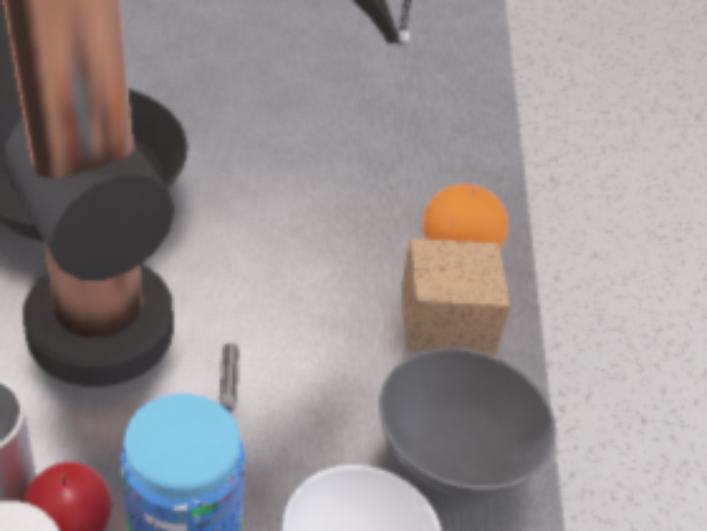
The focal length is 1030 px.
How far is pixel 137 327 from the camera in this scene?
2.907 feet

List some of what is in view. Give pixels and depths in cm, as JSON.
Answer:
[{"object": "bowl", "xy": [465, 421], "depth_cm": 89.5}]

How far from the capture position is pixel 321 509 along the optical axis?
2.664 ft

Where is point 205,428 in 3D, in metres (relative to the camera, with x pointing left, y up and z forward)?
(0.098, -0.108, 0.682)

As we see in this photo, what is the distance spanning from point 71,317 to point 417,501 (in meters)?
0.318

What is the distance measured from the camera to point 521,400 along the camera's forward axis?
881 millimetres

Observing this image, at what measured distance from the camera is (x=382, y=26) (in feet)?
2.787

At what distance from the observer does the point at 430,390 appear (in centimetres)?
89.5

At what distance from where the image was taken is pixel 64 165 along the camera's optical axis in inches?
29.02

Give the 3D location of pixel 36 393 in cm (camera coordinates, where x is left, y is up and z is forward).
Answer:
(27.2, -11.1, 86.6)

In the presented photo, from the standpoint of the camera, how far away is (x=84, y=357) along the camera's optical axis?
0.855 meters

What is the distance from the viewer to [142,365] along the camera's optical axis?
88.1 centimetres
